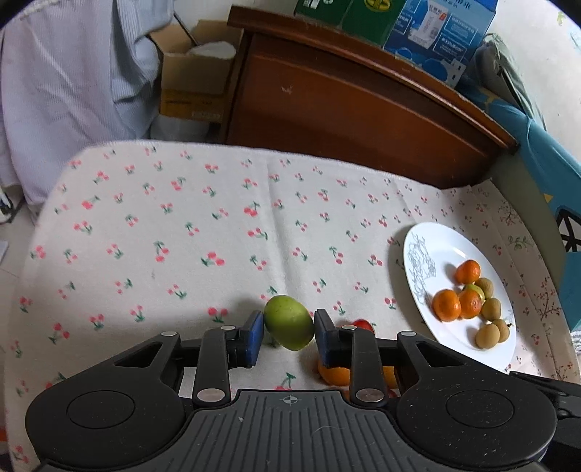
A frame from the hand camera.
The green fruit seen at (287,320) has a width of 0.033m.
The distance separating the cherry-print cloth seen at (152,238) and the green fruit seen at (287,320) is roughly 0.130m.
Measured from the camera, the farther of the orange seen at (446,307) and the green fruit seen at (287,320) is the orange.
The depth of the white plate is 0.301m.
